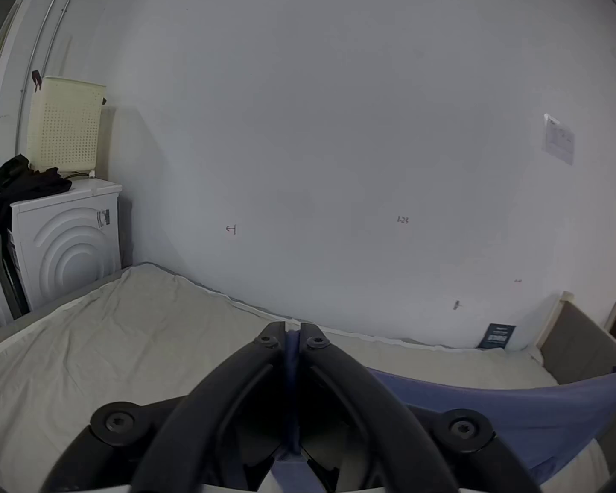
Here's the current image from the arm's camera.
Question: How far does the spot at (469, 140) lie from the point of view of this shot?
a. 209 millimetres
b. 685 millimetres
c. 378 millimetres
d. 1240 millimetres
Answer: b.

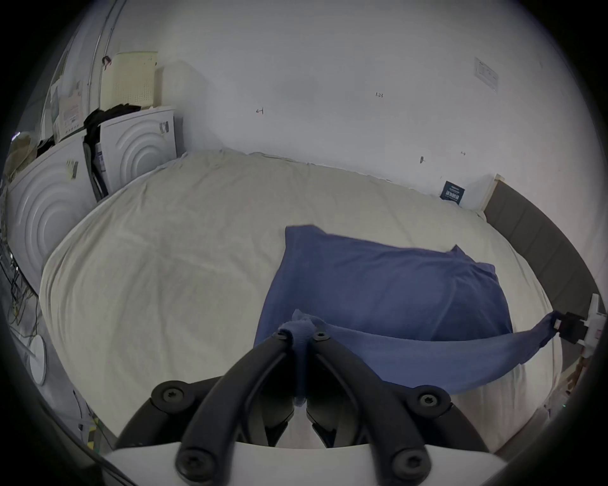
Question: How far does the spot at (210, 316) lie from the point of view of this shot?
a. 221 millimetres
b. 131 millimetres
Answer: a.

